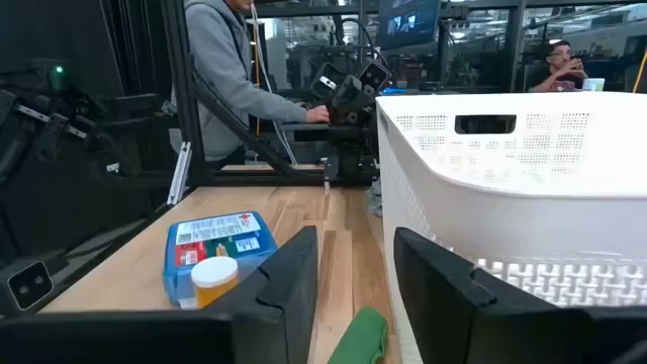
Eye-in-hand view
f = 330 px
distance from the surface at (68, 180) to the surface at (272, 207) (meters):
2.315
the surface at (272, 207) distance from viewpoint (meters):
0.647
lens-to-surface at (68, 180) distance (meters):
2.231
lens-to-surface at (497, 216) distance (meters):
0.116
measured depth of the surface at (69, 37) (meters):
1.974
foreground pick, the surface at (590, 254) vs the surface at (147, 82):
surface at (590, 254)
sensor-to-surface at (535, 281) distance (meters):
0.123
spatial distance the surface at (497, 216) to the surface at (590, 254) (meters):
0.037
